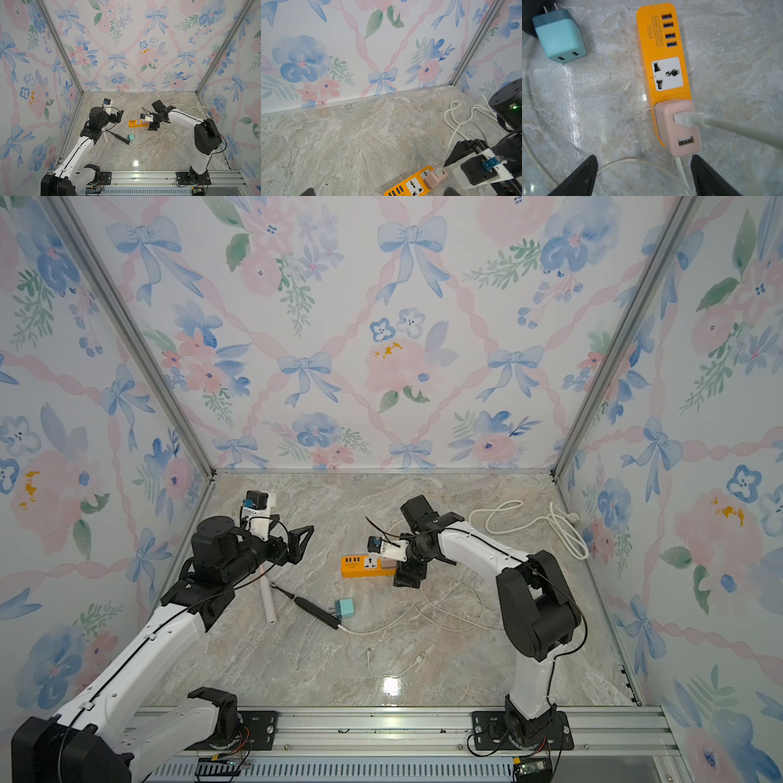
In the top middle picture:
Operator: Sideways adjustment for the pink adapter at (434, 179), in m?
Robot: 0.121 meters right, more or less.
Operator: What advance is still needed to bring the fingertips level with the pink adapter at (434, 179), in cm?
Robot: Approximately 14.7 centimeters.
